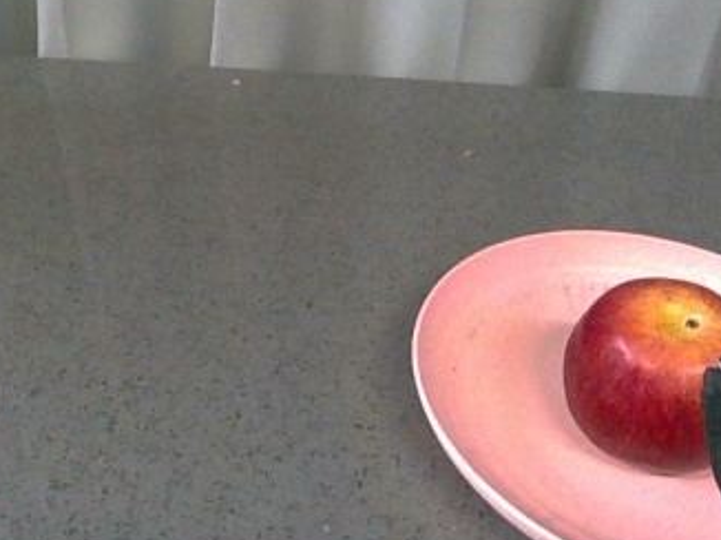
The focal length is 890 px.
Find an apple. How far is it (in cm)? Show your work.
Location: (642, 348)
Edge pixels: (609, 453), (701, 287)
Size in pixels = sqrt((701 - 609)**2 + (453 - 287)**2) = 190 px
Physical size ~ 8.0 cm
Depth = focal length * physical size / size in pixels = 890 * 8.0 / 190 = 37.5 cm
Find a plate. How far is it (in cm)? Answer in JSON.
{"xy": [593, 507], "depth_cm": 36.6}
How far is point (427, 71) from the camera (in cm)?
73.9
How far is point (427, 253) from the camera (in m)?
0.53
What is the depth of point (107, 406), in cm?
42.1
